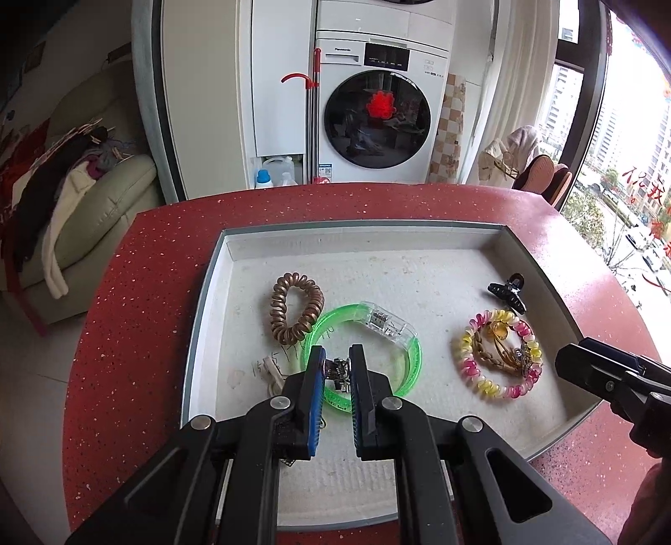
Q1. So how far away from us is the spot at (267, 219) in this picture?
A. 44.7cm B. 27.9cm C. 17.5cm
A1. B

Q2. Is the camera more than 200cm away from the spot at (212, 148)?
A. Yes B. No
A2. B

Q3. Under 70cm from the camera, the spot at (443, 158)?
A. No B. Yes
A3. A

